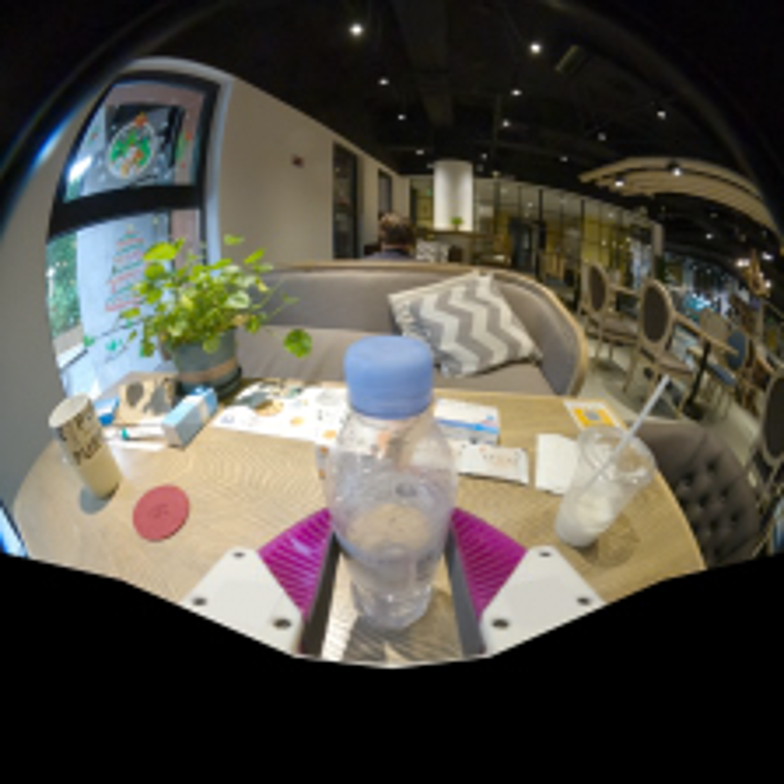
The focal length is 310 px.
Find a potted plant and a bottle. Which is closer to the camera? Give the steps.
Potted plant: at (197, 309), depth ≈ 40.8 cm
Bottle: at (390, 484), depth ≈ 9.2 cm
Depths: 9.2 < 40.8
Closer: bottle
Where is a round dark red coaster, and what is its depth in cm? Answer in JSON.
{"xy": [159, 512], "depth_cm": 25.4}
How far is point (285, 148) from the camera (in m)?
1.821
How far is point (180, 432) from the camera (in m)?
0.359
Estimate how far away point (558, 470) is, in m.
0.344
